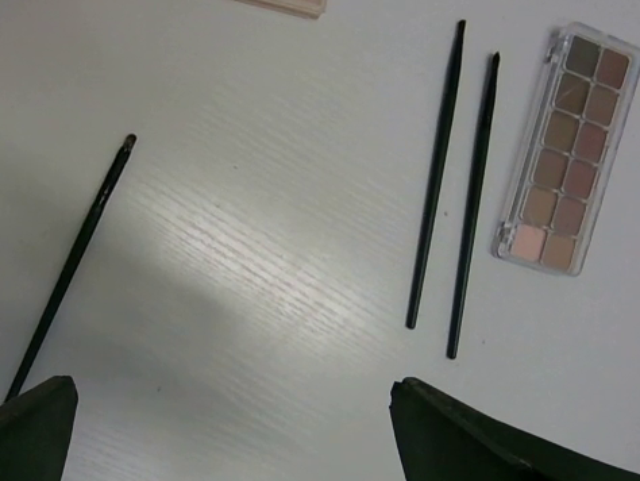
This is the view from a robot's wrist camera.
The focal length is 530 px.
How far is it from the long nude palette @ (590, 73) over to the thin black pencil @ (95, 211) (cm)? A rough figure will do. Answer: ~28 cm
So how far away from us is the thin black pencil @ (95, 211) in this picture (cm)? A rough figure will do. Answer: It's about 25 cm away.
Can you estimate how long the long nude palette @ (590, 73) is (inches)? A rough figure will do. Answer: It measures roughly 5 in.
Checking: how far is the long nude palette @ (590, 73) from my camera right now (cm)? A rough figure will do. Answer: The long nude palette @ (590, 73) sits about 29 cm away.
